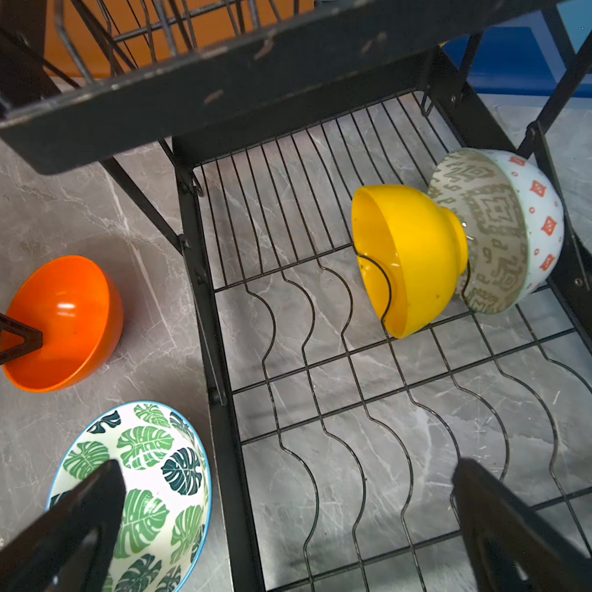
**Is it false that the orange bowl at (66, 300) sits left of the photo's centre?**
No

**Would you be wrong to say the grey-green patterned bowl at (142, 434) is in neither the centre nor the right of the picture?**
No

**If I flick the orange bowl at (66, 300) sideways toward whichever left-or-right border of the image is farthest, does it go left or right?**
Right

